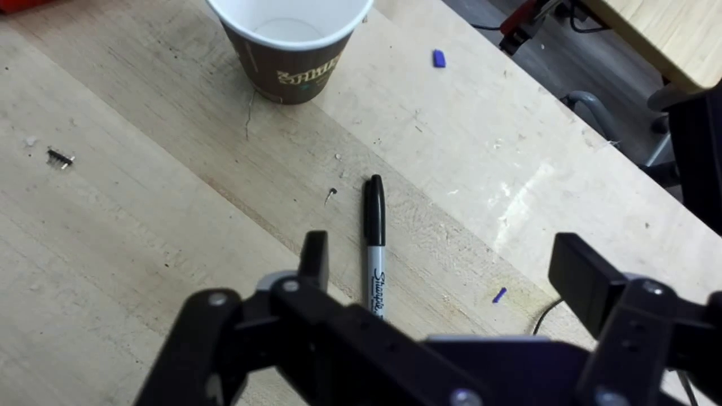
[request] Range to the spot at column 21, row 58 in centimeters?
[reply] 27.3 cm or so.
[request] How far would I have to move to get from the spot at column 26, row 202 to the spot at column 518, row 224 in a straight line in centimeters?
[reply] Roughly 33.7 cm in a straight line.
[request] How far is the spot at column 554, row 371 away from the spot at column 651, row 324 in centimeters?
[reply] Just about 2.7 cm.
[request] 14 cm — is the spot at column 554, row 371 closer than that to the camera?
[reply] yes
